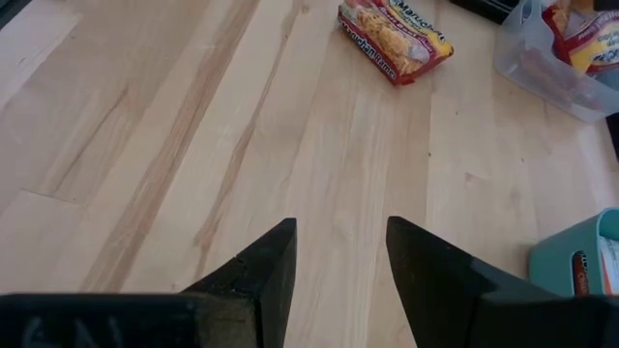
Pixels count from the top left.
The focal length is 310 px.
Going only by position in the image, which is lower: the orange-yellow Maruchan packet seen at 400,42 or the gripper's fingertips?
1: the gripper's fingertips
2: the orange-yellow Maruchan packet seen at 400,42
1: the gripper's fingertips

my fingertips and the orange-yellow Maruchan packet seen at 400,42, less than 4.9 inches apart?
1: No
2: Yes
1: No

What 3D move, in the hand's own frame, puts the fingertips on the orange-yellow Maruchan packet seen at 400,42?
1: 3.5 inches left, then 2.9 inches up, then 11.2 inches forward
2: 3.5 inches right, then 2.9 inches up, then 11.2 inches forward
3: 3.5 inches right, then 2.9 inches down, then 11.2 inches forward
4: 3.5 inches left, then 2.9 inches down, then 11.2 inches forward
2: 3.5 inches right, then 2.9 inches up, then 11.2 inches forward

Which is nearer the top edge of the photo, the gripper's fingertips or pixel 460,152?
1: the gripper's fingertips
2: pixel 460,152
2: pixel 460,152

